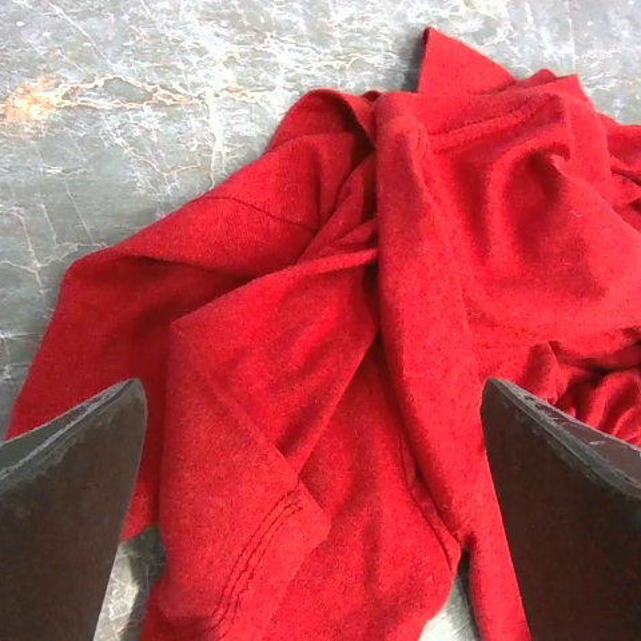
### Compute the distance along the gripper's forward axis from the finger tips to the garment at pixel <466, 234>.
~3.6 inches.

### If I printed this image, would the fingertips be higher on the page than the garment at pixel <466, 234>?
No.

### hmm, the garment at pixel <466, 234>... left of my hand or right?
Right.

